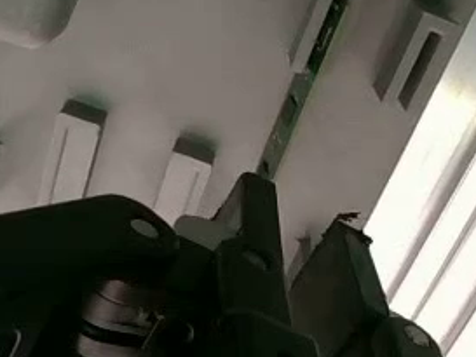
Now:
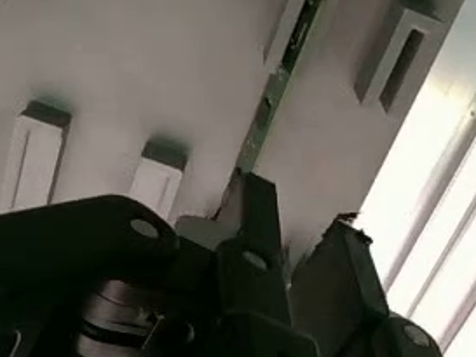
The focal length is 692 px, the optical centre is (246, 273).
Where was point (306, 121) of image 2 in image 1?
[328, 117]
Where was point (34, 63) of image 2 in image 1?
[72, 64]
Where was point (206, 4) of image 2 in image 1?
[236, 8]
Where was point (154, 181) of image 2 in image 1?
[184, 176]
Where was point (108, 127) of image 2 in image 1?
[142, 124]
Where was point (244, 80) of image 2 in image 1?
[271, 80]
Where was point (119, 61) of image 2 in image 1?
[153, 62]
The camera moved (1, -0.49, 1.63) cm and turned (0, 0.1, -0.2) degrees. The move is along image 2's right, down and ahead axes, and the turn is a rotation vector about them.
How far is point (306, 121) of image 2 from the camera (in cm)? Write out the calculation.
Same point in image 1: (328, 117)
Lens distortion: small
With the camera's turn undone = (328, 117) rotated by (0, -0.1, 0.2) degrees = (327, 117)
Parallax in x = 327 - 306 = 21 px
Pixels from centre = 327 - 246 = 81 px
Depth = (focal length * move right - pixels from centre * move ahead) / parallax = (692 * 1 - 81 * 1.63) / 21 = (692 - 132.03) / 21 = 559.97 / 21 = 26.7 cm
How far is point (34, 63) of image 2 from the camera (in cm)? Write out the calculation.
Same point in image 1: (72, 64)
Lens distortion: small
With the camera's turn undone = (72, 64) rotated by (0, -0.1, 0.2) degrees = (71, 63)
Parallax in x = 71 - 34 = 37 px
Pixels from centre = 71 - 246 = -175 px
Depth = (focal length * move right - pixels from centre * move ahead) / parallax = (692 * 1 - (-175) * 1.63) / 37 = (692 - (-285.25)) / 37 = 977.25 / 37 = 26.4 cm
